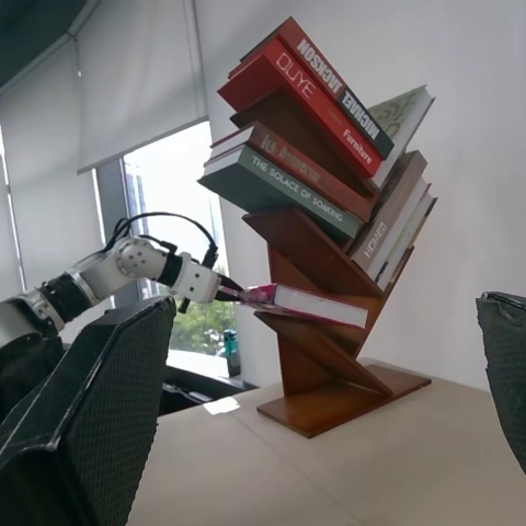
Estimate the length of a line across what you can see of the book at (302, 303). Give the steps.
True size ≈ 17.9 cm
Opposite edges: (242, 292), (367, 315)
Size in pixels = √((367 − 242)² + (315 − 292)²) = 127 px
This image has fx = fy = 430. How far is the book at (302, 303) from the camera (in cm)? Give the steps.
Depth = focal length × true size / size in pixels = 430 × 17.9 / 127 = 60.6 cm
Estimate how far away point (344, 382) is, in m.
0.803
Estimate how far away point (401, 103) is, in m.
0.694
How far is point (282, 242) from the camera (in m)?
0.679
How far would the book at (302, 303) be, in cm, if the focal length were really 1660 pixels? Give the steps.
Depth = focal length × true size / size in pixels = 1660 × 17.9 / 127 = 234.0 cm
